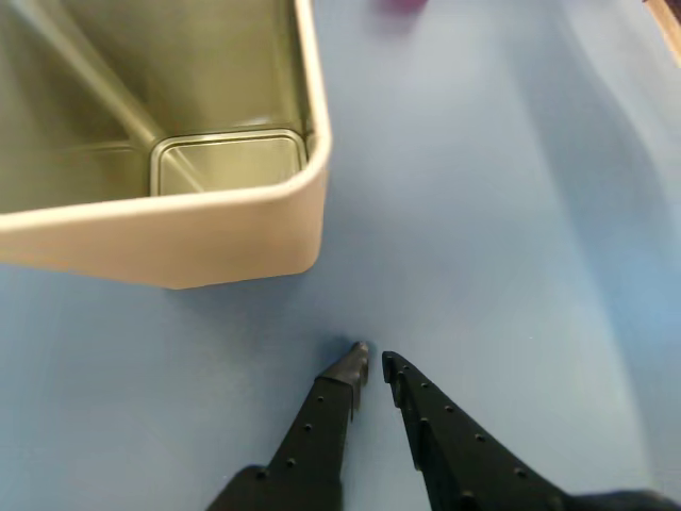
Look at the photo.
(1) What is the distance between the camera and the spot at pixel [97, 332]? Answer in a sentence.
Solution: The distance from the camera to the spot at pixel [97, 332] is 4.9 inches.
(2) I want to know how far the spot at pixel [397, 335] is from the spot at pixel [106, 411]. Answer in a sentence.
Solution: The distance from the spot at pixel [397, 335] to the spot at pixel [106, 411] is 5.8 inches.
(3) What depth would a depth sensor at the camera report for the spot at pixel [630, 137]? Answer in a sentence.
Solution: The distance from the camera to the spot at pixel [630, 137] comes out to 5.8 inches.
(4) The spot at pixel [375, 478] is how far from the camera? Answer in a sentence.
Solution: The photo places the spot at pixel [375, 478] at a depth of 5.1 inches.
